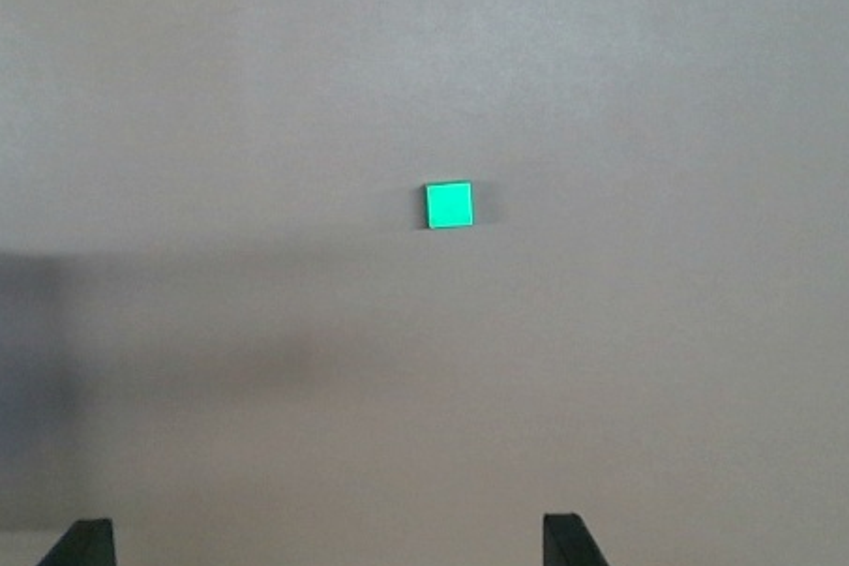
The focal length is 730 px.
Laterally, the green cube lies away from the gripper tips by 7.0 centimeters to the right.
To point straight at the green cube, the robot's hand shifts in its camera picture up.
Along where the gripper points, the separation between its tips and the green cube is 44.0 centimeters.
